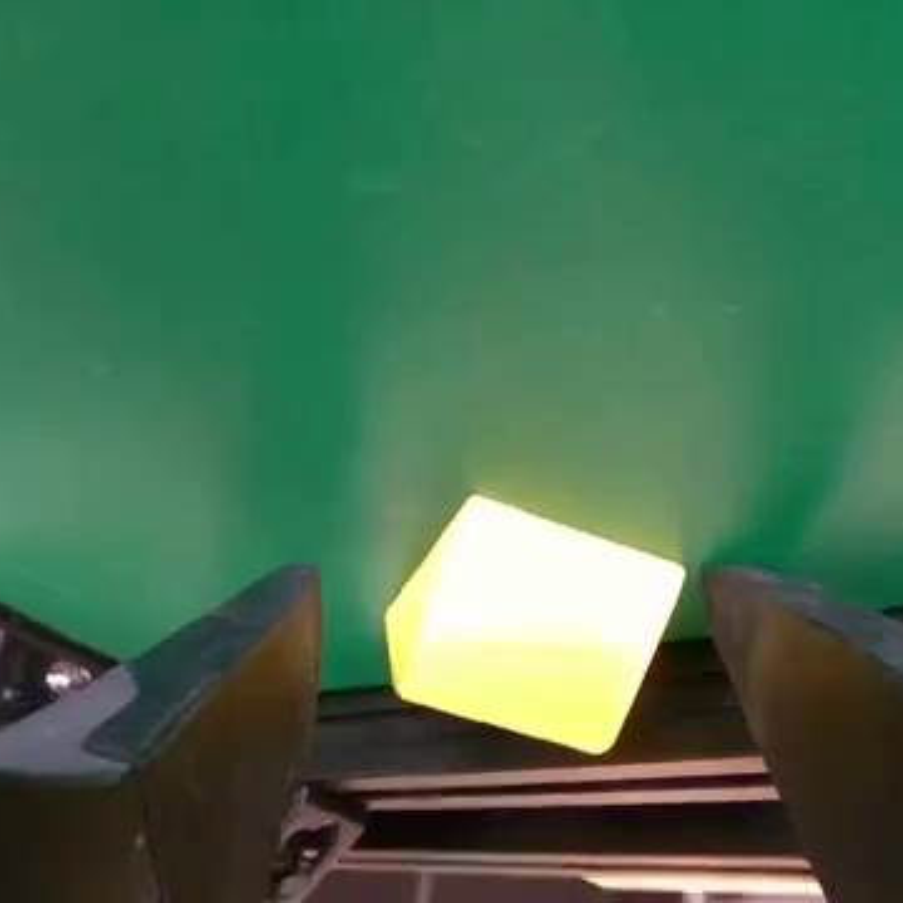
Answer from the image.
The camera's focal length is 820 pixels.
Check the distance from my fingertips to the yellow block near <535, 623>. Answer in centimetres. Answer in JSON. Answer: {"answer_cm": 0.8}
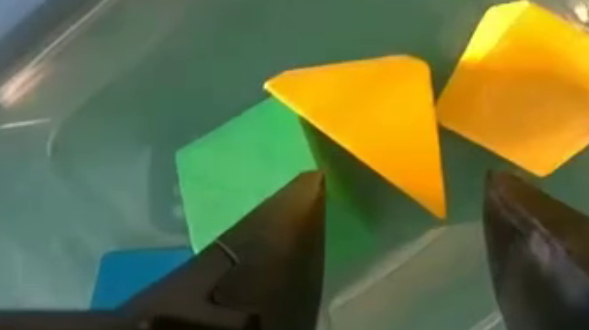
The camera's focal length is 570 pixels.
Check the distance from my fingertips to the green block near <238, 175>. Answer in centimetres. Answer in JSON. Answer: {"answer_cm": 3.7}
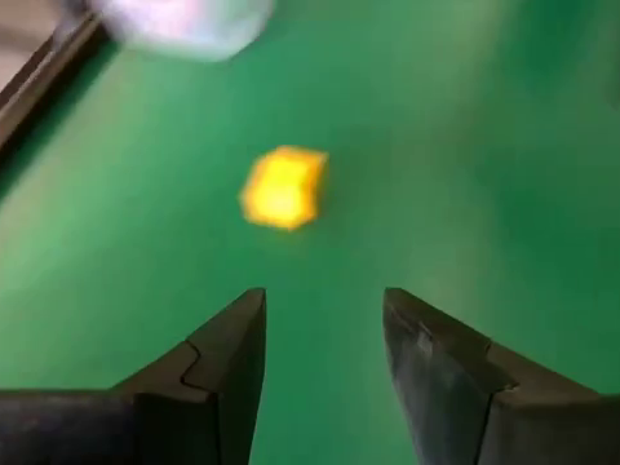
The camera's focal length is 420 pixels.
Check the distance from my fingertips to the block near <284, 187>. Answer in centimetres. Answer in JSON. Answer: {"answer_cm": 13.3}
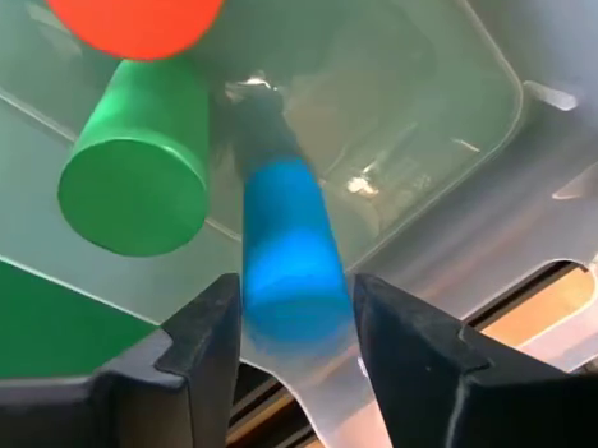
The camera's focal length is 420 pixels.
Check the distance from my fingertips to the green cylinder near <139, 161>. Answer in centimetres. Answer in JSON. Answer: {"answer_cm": 5.3}
